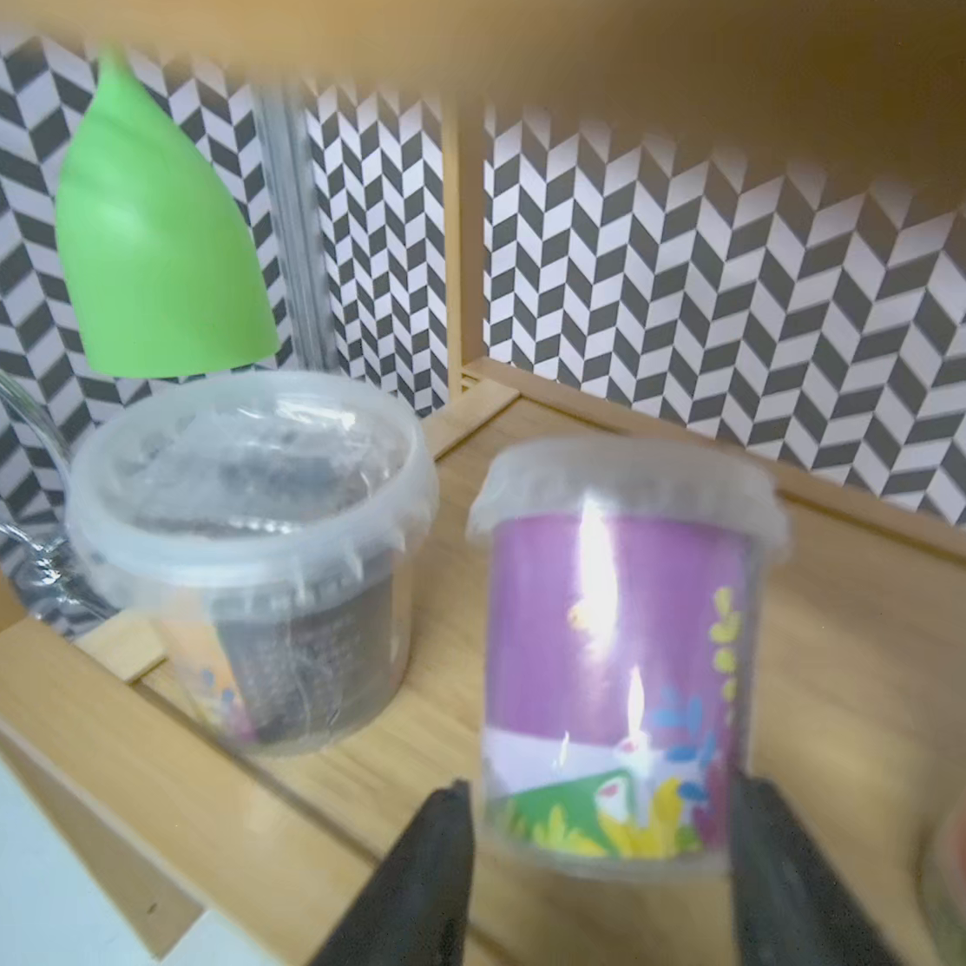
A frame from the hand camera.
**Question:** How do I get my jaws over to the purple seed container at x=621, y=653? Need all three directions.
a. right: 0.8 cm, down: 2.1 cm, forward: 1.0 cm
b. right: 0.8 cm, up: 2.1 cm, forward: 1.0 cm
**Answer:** b. right: 0.8 cm, up: 2.1 cm, forward: 1.0 cm

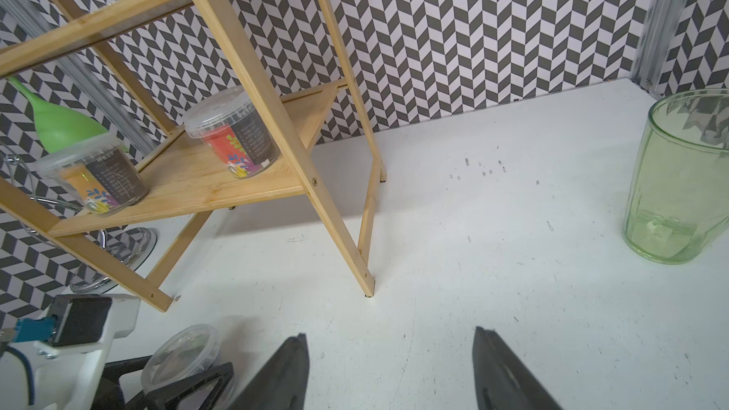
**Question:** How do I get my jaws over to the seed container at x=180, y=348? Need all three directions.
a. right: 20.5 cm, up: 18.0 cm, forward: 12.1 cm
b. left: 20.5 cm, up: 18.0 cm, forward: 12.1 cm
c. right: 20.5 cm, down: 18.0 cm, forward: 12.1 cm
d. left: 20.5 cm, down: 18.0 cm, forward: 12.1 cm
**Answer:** d. left: 20.5 cm, down: 18.0 cm, forward: 12.1 cm

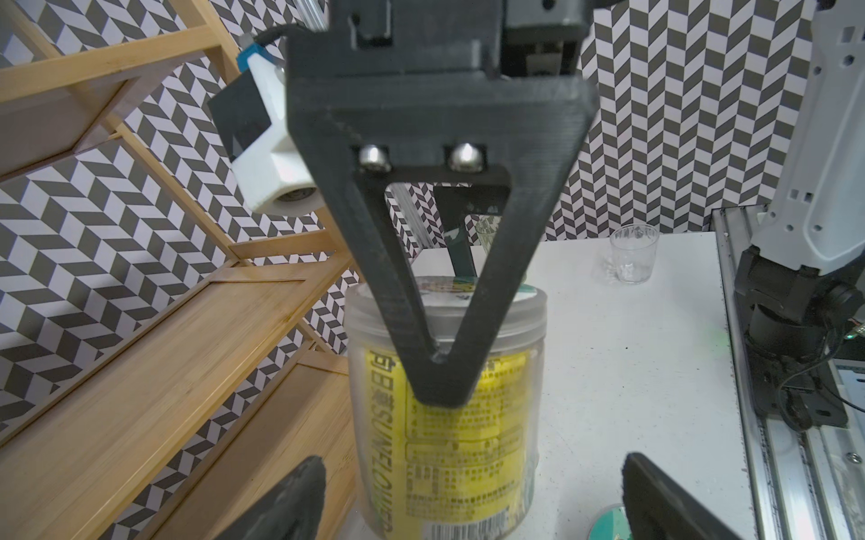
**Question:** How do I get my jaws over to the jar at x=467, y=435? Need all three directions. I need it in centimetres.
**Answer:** Right: 0.3 cm, up: 0.5 cm, forward: 0.4 cm

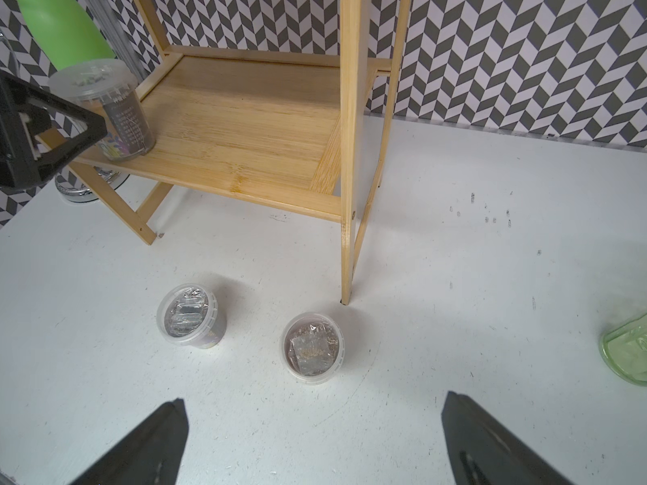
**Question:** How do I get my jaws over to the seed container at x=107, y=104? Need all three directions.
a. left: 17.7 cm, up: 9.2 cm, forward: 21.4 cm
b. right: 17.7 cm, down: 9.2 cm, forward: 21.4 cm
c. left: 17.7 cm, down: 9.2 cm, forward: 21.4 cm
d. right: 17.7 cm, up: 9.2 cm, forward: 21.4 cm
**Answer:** a. left: 17.7 cm, up: 9.2 cm, forward: 21.4 cm

